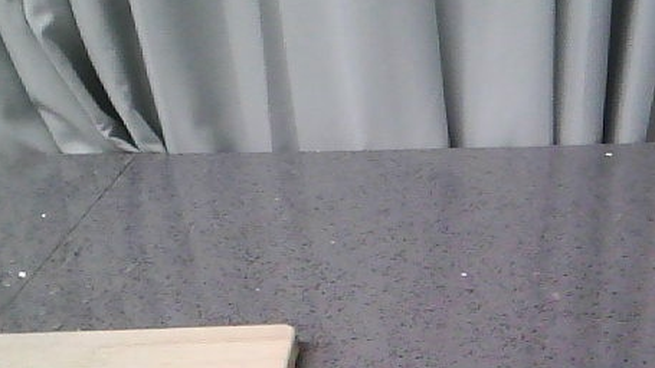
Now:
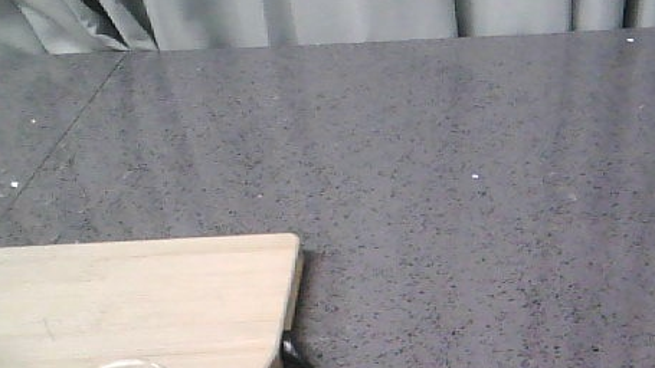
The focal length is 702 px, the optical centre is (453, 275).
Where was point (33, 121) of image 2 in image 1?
[43, 215]
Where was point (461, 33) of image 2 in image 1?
[452, 144]
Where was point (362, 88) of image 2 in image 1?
[358, 191]
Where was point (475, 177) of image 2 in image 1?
[464, 275]
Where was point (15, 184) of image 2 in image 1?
[22, 274]
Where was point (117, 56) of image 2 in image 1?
[127, 157]
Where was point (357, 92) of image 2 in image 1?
[354, 195]
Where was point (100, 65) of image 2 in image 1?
[110, 165]
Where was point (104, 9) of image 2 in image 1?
[118, 114]
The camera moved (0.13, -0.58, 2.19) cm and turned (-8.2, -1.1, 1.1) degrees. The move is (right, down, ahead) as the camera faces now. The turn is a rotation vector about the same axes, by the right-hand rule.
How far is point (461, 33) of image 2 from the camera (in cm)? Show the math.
In image 1: (452, 144)
Lens distortion: small
Corrected for the turn = (452, 144) rotated by (8.2, 1.1, -1.1) degrees = (462, 36)
Shift in y = 36 - 33 = 3 px, too small to triangulate
Depth ≈ 69.7 cm
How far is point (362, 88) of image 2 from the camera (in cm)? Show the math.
In image 1: (358, 191)
Lens distortion: small
Corrected for the turn = (358, 191) rotated by (8.2, 1.1, -1.1) degrees = (367, 89)
Shift in x = 367 - 362 = 5 px, too small to triangulate
Depth ≈ 61.4 cm
